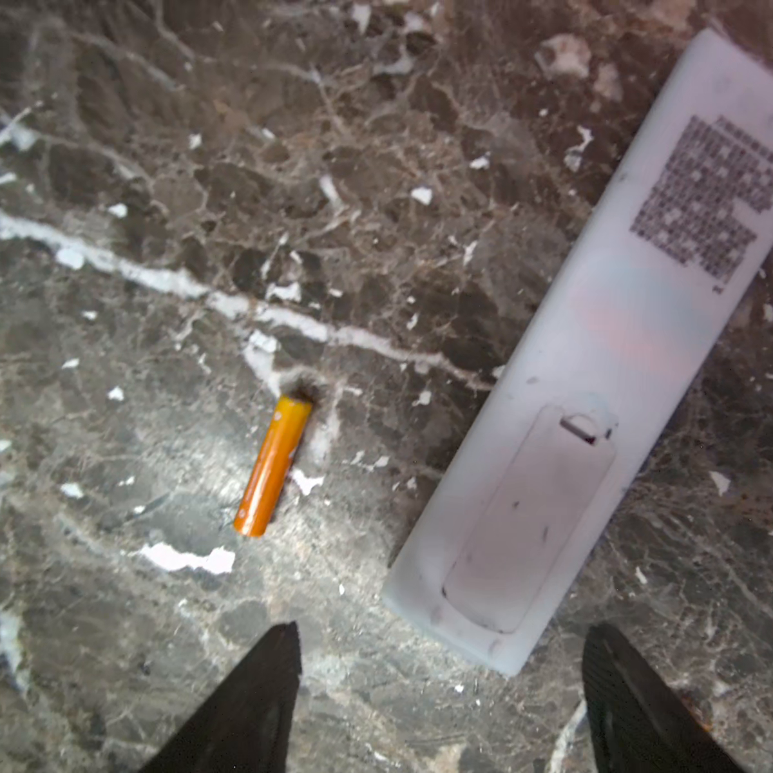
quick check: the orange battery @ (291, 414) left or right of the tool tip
left
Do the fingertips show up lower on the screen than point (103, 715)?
no
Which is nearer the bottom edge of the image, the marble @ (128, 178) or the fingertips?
the fingertips
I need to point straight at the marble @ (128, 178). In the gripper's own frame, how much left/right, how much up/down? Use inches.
3.7 inches to the left, 3.3 inches up
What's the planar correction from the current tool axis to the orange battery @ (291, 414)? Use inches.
1.7 inches to the left, 1.0 inches up
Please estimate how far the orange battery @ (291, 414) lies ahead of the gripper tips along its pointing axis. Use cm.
5.5 centimetres
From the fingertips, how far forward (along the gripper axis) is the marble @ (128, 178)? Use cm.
8.8 centimetres
